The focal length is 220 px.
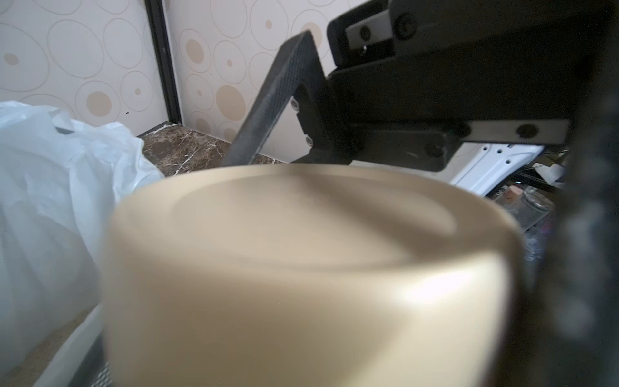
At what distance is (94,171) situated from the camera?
0.529 feet

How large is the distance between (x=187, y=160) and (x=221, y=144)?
4.87 inches

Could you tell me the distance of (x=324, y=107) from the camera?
0.109 metres

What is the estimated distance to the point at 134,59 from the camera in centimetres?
59.1

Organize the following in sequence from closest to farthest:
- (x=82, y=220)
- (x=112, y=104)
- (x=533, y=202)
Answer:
(x=82, y=220), (x=533, y=202), (x=112, y=104)

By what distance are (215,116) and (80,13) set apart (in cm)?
35.0

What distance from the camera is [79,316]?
0.297 m

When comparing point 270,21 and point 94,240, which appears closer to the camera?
point 94,240

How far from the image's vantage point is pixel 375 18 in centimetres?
9.1

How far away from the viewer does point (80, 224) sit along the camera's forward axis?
0.562 ft

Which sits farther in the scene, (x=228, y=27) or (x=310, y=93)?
(x=228, y=27)

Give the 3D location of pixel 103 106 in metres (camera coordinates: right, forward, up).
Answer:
(-0.525, 0.556, 0.211)

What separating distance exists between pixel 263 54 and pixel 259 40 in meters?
0.032

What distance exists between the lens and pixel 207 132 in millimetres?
791

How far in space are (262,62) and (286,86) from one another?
1.996 feet

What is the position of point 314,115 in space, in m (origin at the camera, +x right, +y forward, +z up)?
(0.004, 0.109, 0.037)

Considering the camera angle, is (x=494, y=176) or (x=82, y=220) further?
(x=494, y=176)

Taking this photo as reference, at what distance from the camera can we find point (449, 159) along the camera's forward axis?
94 millimetres

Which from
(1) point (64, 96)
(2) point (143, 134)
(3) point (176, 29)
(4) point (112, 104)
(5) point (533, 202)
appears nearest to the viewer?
(1) point (64, 96)

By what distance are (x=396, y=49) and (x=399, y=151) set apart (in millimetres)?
42

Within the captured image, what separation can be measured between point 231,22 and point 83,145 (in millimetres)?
569

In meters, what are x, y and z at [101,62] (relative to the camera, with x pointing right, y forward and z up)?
(-0.496, 0.520, 0.298)

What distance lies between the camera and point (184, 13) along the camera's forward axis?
0.586 meters
